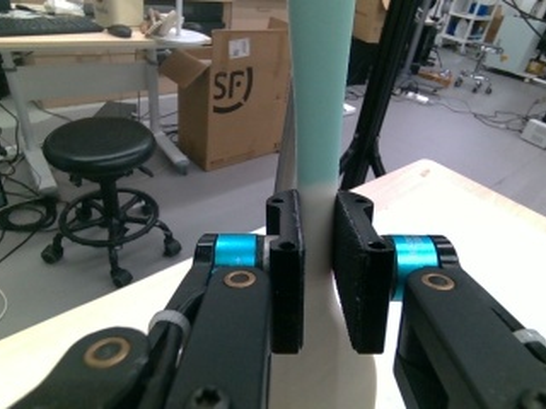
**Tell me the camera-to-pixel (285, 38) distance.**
1.78 metres

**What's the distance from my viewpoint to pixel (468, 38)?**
4.69 metres

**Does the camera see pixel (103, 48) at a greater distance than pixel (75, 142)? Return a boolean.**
True

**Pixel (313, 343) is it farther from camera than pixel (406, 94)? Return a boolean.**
False

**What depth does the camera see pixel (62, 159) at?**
1.03 metres

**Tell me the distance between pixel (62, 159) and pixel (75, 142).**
0.09 metres

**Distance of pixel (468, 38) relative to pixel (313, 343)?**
5.67 metres

